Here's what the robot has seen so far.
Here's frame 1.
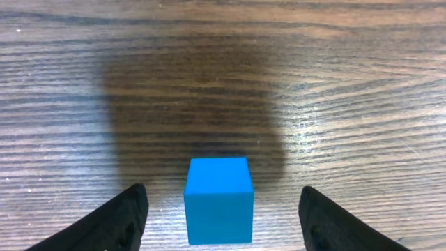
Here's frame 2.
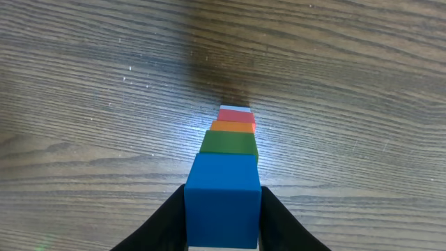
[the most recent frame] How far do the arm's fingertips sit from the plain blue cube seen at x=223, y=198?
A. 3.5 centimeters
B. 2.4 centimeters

B

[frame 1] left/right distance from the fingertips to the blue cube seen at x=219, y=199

0.1 centimeters to the left

